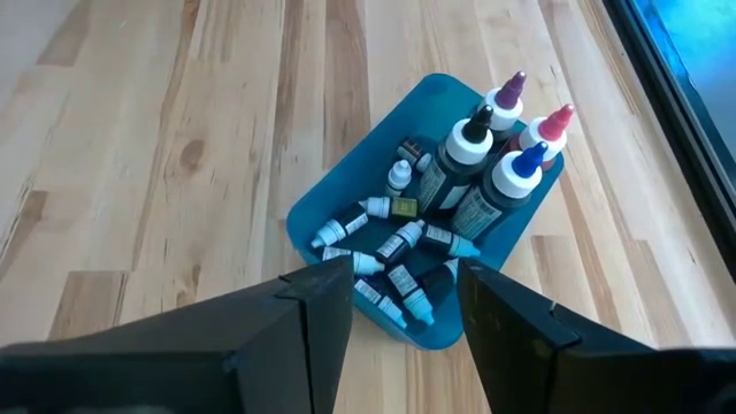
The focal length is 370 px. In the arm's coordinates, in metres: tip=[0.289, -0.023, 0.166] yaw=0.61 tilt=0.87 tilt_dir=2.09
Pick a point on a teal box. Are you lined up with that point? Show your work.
Teal box: pixel (374, 161)
Where the gripper would land if lowered vertically: (365, 353)
Gap right in the image ≈ 0.002 m
Gap up in the image ≈ 0.139 m
Image right, in the arm's axes = (cos(yaw), sin(yaw)) = (cos(0.61), sin(0.61)) = (0.820, 0.573)
Image up, in the arm's axes = (-sin(yaw), cos(yaw)) = (-0.573, 0.820)
Move = gap right × image right + gap up × image up = 0.002 × (0.820, 0.573) + 0.139 × (-0.573, 0.820) = (-0.078, 0.115) m
New position = tip + move = (0.289, -0.023) + (-0.078, 0.115) = (0.211, 0.092) m
Length of the move = √((-0.078)² + 0.115²) = 0.139 m
Lined up (within 0.02 m)? 0.139 ≥ 0.02, so no
